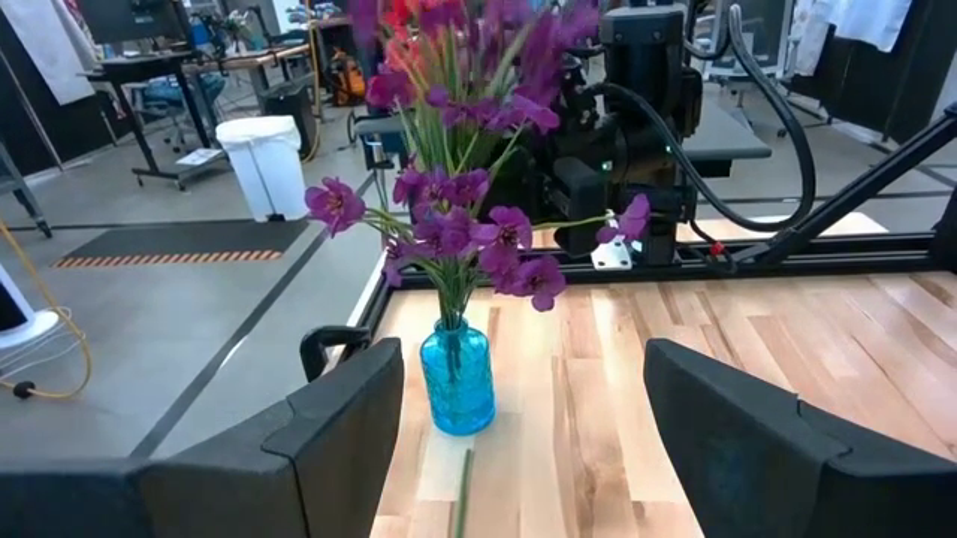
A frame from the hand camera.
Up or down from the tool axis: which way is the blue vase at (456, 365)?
Down
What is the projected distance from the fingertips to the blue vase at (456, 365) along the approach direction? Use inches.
About 10.9 in
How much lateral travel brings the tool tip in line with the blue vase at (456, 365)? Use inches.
Left: 1.3 in
